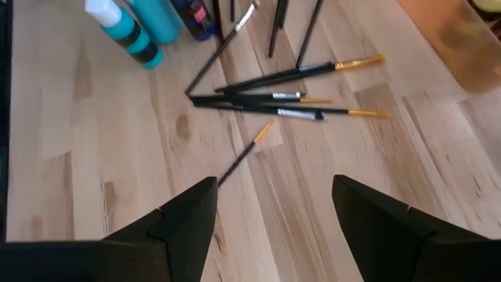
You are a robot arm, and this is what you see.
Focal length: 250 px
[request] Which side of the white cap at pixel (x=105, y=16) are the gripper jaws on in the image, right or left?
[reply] Right.
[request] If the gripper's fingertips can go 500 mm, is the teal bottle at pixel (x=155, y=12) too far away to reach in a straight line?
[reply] No.
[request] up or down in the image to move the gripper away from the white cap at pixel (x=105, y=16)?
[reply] Down.
